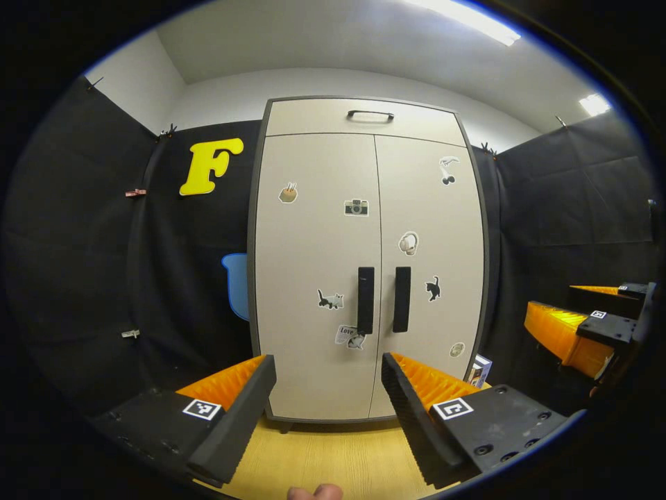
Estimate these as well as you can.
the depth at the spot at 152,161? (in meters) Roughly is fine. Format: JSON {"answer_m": 0.75}
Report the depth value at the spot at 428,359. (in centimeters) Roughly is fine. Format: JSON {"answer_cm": 43}
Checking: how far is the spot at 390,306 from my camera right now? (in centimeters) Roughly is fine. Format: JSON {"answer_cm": 44}
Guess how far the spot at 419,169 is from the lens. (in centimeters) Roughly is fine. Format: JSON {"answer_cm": 46}
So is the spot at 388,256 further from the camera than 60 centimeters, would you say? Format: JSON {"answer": false}
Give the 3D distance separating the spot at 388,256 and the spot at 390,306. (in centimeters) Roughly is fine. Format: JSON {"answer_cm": 12}
